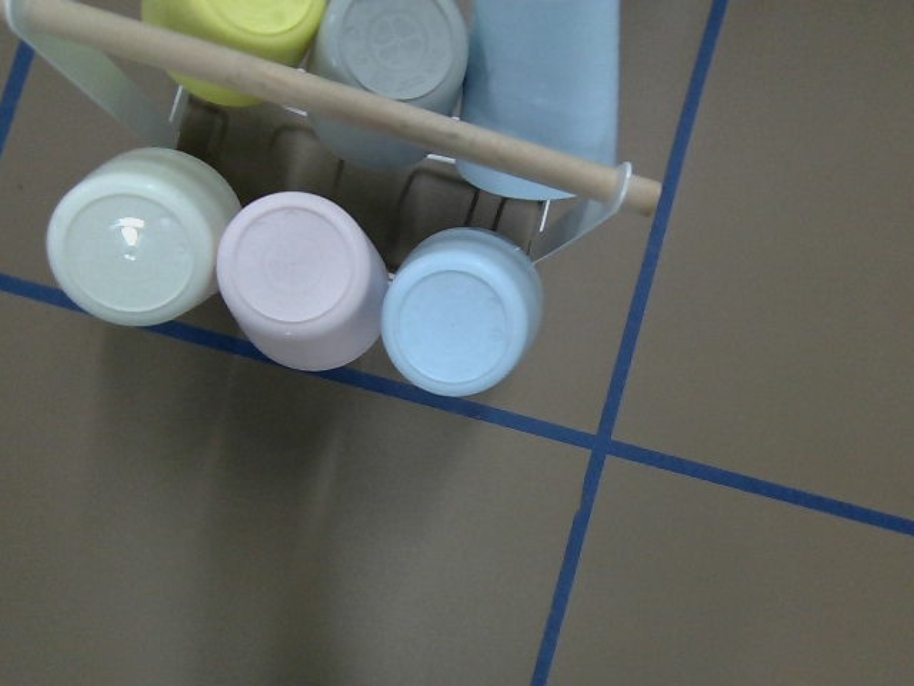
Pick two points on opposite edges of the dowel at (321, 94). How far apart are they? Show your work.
Physical size: about 1.1 cm
Edge pixels: (316, 113), (326, 81)
Size in pixels = sqrt((326 - 316)^2 + (113 - 81)^2) = 34 px
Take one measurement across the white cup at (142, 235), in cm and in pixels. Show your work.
Physical size: about 5.9 cm
Edge pixels: (54, 210), (215, 256)
Size in pixels = sqrt((215 - 54)^2 + (256 - 210)^2) = 167 px
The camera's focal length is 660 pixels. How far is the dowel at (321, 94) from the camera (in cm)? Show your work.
Depth = focal length * physical size / size in pixels = 660 * 1.1 / 34 = 21.4 cm
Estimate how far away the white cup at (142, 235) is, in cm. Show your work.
Depth = focal length * physical size / size in pixels = 660 * 5.9 / 167 = 23.3 cm
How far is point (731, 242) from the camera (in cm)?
42.1
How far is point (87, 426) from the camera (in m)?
0.392
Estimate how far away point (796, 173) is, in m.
0.425
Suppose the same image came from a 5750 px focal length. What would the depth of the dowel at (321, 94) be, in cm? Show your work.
Depth = focal length * physical size / size in pixels = 5750 * 1.1 / 34 = 186.0 cm
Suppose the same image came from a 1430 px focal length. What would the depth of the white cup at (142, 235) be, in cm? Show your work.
Depth = focal length * physical size / size in pixels = 1430 * 5.9 / 167 = 50.5 cm
